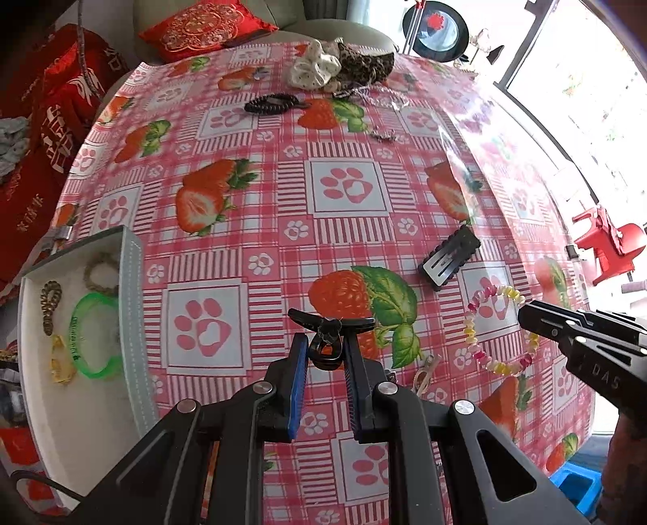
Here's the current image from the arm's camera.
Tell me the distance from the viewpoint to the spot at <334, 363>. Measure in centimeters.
11.4 centimeters
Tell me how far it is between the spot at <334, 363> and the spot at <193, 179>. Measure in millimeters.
219 millimeters
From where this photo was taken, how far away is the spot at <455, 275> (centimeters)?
20.4 centimeters
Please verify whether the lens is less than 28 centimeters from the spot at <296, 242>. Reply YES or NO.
YES
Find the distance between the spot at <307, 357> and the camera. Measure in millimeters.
108 millimeters
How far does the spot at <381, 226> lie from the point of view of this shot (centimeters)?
21.2 centimeters
